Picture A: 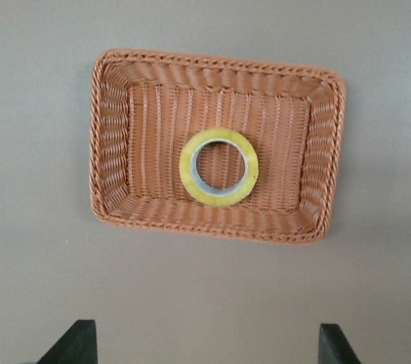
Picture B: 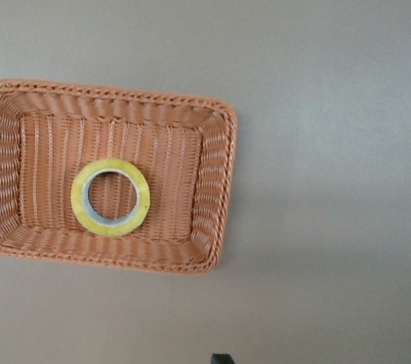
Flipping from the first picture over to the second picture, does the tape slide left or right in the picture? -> Left
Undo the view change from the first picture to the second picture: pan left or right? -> Left
